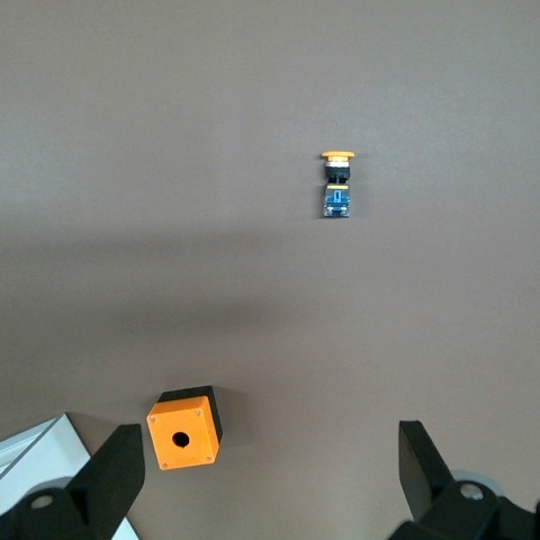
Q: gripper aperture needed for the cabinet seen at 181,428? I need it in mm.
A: 87 mm
